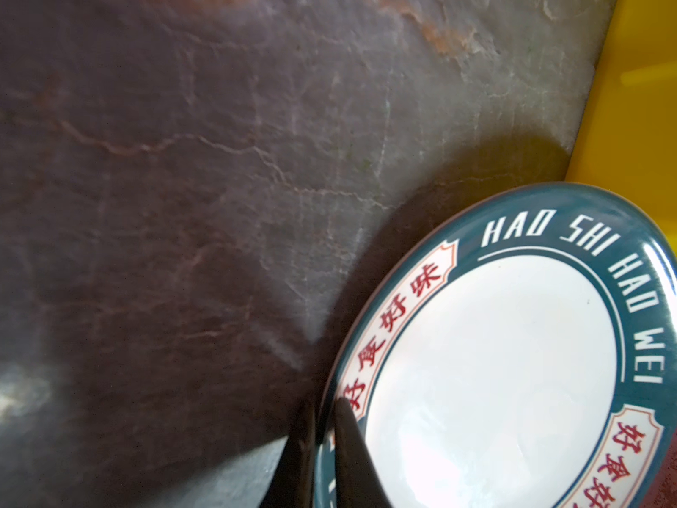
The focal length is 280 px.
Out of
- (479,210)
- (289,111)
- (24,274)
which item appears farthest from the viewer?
(479,210)

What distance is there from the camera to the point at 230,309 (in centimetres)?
7.6

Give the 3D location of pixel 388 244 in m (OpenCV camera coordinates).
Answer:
(0.017, -0.003, 0.102)

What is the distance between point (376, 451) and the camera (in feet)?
0.36

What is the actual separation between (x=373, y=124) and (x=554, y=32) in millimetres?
107

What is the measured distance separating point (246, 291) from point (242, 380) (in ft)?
0.08

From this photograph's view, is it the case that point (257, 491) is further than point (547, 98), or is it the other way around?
point (547, 98)

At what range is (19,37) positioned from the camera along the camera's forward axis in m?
0.05

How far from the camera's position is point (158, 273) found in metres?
0.07

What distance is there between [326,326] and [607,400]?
0.15 metres

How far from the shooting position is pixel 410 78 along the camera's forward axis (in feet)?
0.31

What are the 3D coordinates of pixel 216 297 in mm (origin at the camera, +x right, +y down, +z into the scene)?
(-32, 11, 74)

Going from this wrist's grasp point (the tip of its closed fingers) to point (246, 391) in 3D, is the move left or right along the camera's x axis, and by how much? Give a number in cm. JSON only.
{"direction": "left", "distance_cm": 2.3}

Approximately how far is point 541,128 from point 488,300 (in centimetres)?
8.4

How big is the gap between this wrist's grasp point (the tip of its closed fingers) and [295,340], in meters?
0.03

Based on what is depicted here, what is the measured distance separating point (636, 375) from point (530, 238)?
97 mm

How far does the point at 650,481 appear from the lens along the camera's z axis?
5.75 inches

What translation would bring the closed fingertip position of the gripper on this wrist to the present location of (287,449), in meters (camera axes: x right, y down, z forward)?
(-0.008, -0.003, -0.023)

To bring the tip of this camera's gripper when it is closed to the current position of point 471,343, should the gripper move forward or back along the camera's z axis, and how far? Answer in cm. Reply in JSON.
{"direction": "forward", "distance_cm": 2.4}

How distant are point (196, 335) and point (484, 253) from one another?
99 mm

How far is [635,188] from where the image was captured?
5.33 inches

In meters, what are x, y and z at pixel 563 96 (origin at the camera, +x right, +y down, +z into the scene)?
(0.109, -0.072, 0.144)

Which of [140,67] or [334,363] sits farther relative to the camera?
[334,363]

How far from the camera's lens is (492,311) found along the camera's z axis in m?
0.12

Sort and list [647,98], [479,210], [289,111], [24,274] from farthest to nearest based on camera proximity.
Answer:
[647,98] > [479,210] > [289,111] > [24,274]

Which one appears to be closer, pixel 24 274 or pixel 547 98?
pixel 24 274

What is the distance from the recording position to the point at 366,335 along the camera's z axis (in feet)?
0.31
